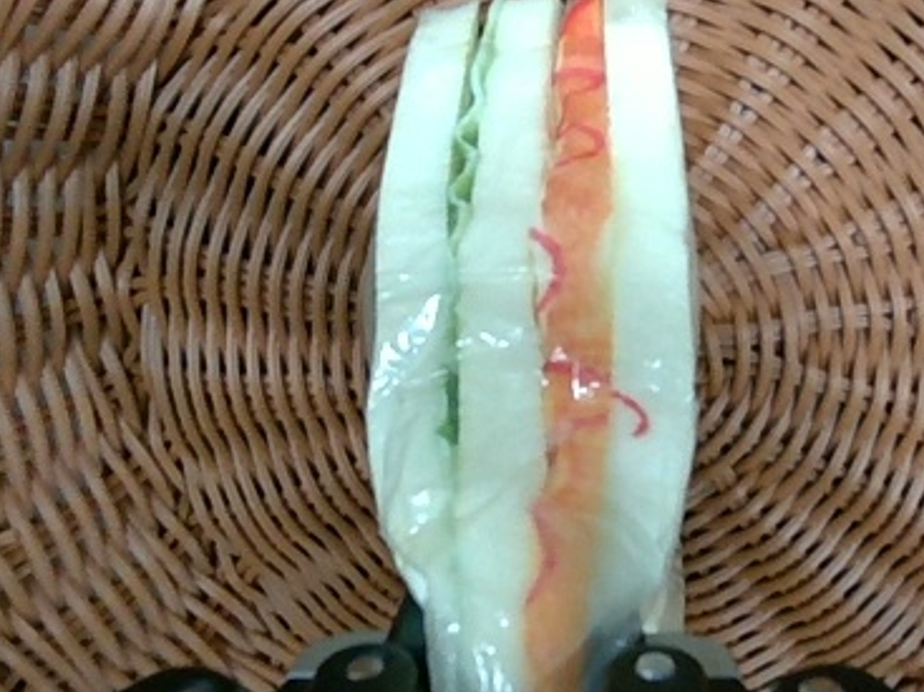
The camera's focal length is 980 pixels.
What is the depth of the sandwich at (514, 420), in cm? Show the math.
Real span ≈ 4.4 cm
Opposite edges: (368, 420), (696, 420)
Span in the image = 696 - 368 = 328 px
Distance = focal length · real span / span in the image = 980 · 4.4 / 328 = 13.1 cm
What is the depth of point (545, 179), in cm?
14.2
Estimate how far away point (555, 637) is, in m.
0.117
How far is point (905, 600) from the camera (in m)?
0.224
